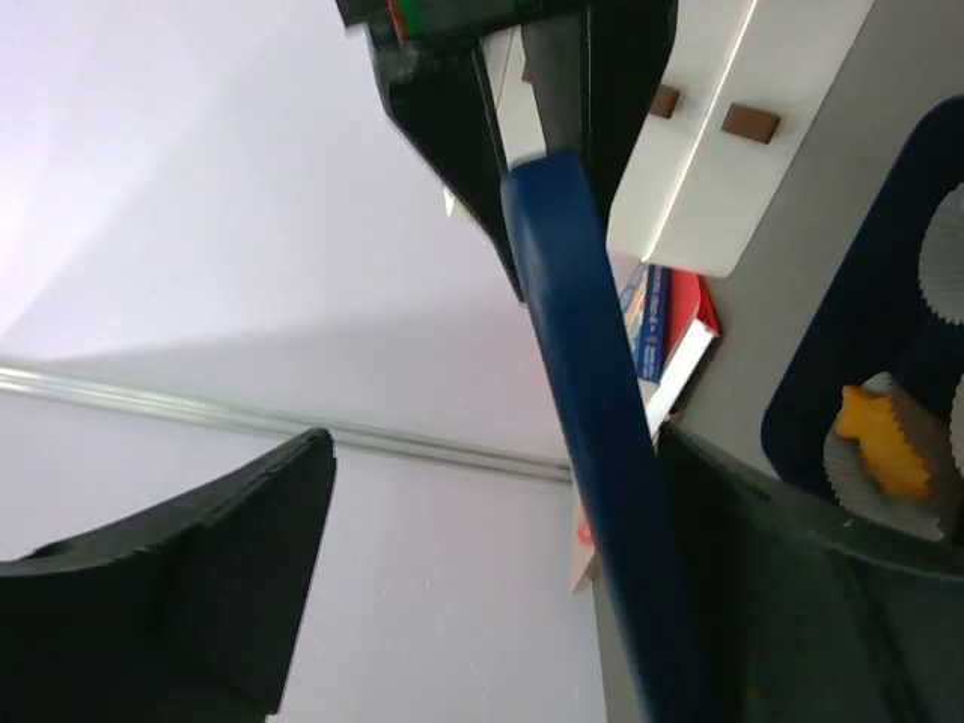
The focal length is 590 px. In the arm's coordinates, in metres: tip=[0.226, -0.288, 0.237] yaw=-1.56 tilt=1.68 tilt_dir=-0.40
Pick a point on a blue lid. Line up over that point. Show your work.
Blue lid: at (580, 392)
Spot straight below the gripper: right of the picture
Gap right in the picture: about 0.042 m, ignoring height (the point only appears left of the landing spot because of the viewpoint)
Gap up in the picture: about -0.049 m
Picture right, in the arm's axes = (cos(yaw), sin(yaw)) = (cos(-1.56), sin(-1.56)) = (0.011, -1.000)
Picture up, in the arm's axes = (-sin(yaw), cos(yaw)) = (1.000, 0.011)
Move = gap right * picture right + gap up * picture up = 0.042 * (0.011, -1.000) + (-0.049) * (1.000, 0.011) = (-0.049, -0.043) m
Target = tip + move = (0.226, -0.288) + (-0.049, -0.043) = (0.177, -0.331) m
Length of the move = sqrt((-0.049)^2 + (-0.043)^2) = 0.065 m
Lined up before the move (within 0.02 m)? 0.065 >= 0.02, so no
